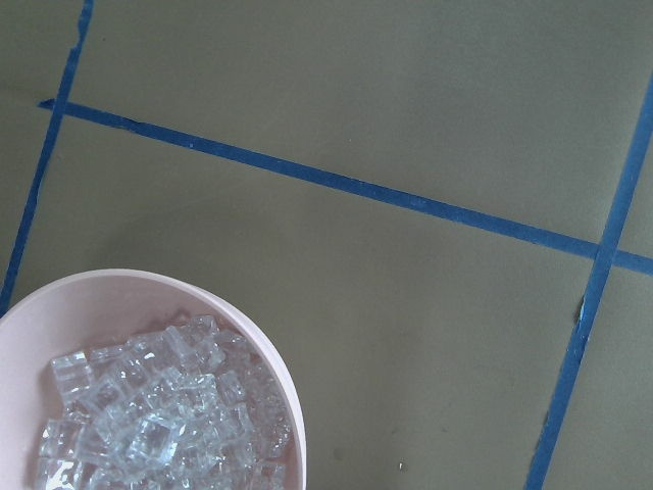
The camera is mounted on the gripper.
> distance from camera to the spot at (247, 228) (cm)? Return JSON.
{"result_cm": 33.6}
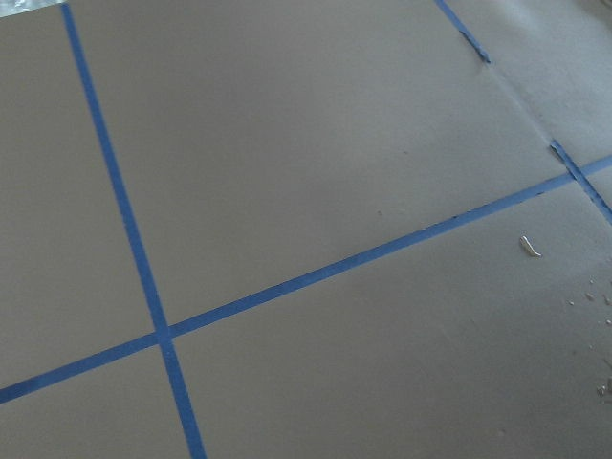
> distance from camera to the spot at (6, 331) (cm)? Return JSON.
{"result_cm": 34.6}
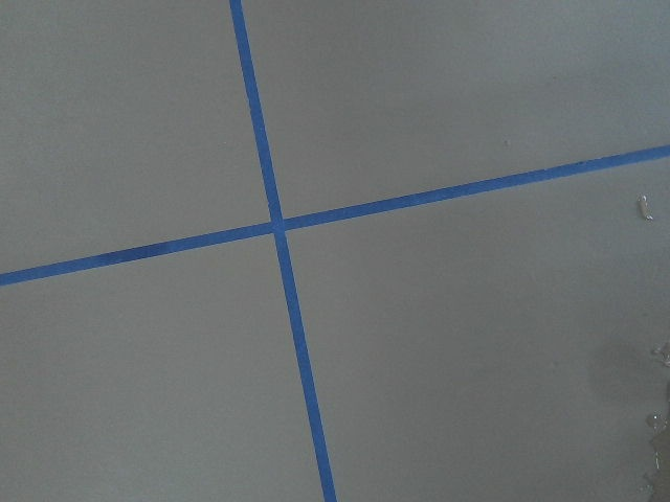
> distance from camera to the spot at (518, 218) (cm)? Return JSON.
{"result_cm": 41.5}
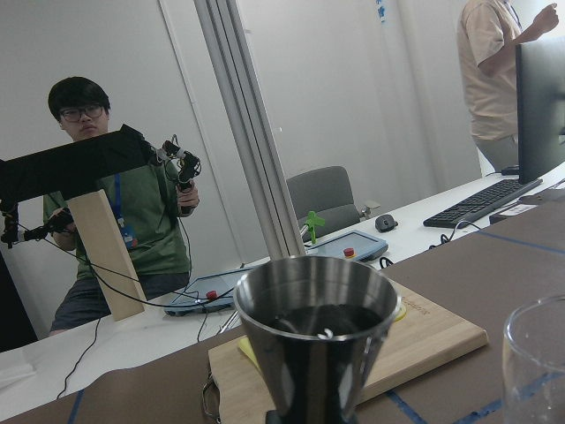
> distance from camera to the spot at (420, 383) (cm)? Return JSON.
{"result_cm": 46.2}
